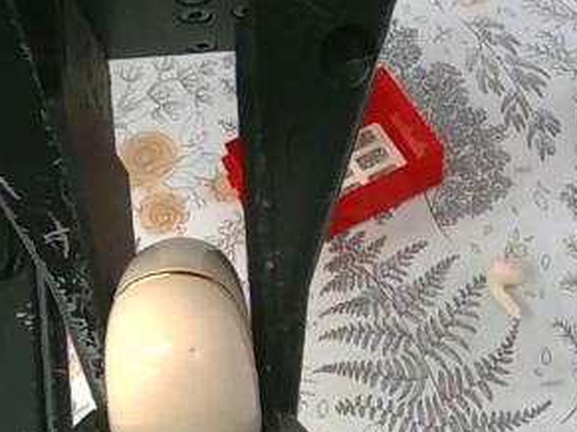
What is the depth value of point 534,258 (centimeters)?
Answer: 44.9 cm.
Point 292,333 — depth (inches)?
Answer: 5.7 in.
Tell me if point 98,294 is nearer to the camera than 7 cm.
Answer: No.
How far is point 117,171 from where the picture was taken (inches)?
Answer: 6.5 in.
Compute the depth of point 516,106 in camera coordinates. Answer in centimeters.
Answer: 50.0 cm.
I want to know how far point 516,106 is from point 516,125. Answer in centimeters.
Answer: 1.3 cm.
